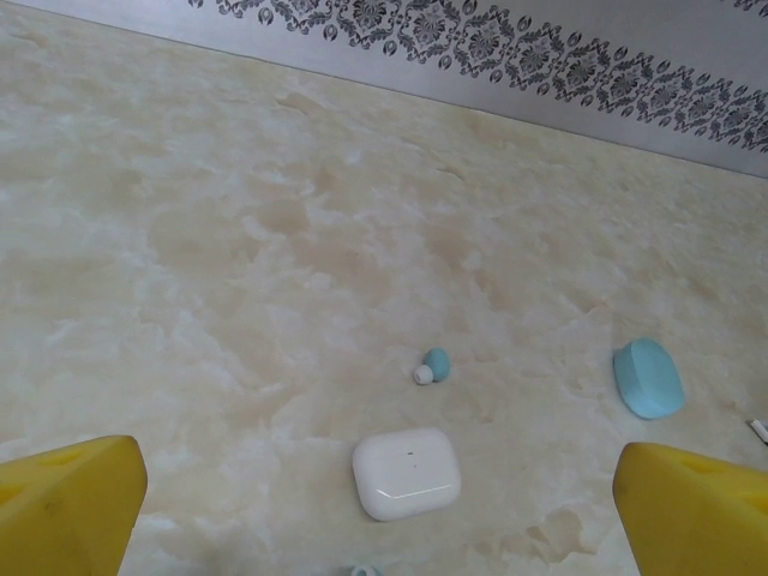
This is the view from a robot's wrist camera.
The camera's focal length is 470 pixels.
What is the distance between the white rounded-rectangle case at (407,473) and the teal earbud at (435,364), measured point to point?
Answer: 7.7 centimetres
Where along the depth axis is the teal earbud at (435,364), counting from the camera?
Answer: 30.6 centimetres
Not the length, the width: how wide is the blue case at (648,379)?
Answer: 4.6 centimetres
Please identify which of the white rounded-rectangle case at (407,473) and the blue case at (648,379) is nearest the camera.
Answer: the white rounded-rectangle case
